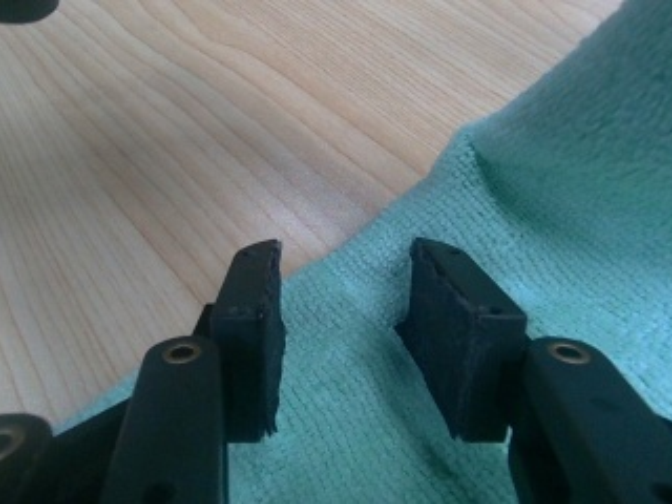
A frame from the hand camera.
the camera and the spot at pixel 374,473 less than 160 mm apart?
Yep.

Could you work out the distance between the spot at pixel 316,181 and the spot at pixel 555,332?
Around 78 mm.

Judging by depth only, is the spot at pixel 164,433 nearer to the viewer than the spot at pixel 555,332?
Yep.

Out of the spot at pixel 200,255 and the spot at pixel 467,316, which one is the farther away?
The spot at pixel 200,255.

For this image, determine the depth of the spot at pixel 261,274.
Around 83 mm.

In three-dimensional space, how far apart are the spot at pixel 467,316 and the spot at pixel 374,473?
Around 33 mm.

